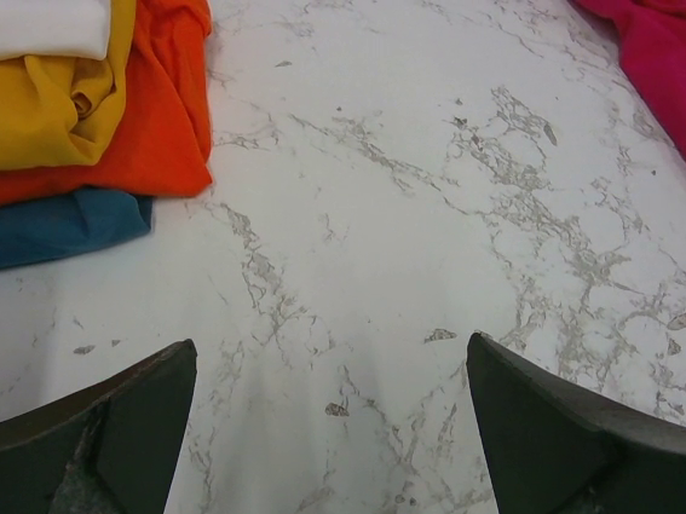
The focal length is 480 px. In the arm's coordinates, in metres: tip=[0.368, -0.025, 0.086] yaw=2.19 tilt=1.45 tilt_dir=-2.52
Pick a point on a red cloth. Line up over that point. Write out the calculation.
Red cloth: pixel (157, 151)
Where the gripper would land: (337, 421)
Gap right in the picture ≈ -0.098 m
Gap up in the picture ≈ 0.141 m
Picture right, in the arm's axes = (cos(yaw), sin(yaw)) = (cos(2.19), sin(2.19)) = (-0.580, 0.814)
Picture up, in the arm's axes = (-sin(yaw), cos(yaw)) = (-0.814, -0.580)
Move = gap right × picture right + gap up × picture up = -0.098 × (-0.580, 0.814) + 0.141 × (-0.814, -0.580) = (-0.058, -0.162) m
Goal = tip + move = (0.368, -0.025) + (-0.058, -0.162) = (0.310, -0.187) m
Distance to move = √((-0.058)² + (-0.162)²) = 0.172 m
Lined up already (within 0.02 m)? 0.172 ≥ 0.02, so no
